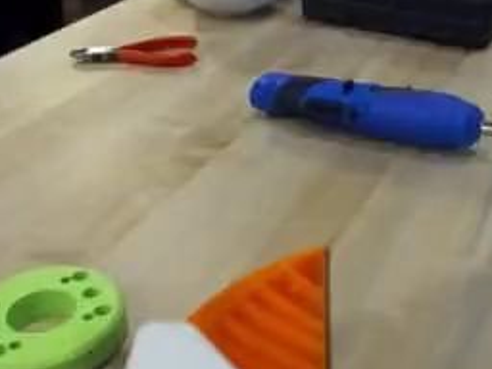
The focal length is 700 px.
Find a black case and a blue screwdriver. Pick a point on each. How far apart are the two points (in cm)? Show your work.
Black case: pixel (448, 0), depth ≈ 76.0 cm
Blue screwdriver: pixel (396, 114), depth ≈ 57.8 cm
Gap across the image ≈ 17.5 cm
Depth gap = 76.0 - 57.8 = 18.2 cm
Distance = √(gap across the image² + depth gap²) = √(17.5² + 18.2²) = 25.2 cm
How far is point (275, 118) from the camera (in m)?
0.642
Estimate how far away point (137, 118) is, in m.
0.638
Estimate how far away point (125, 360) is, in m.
0.394
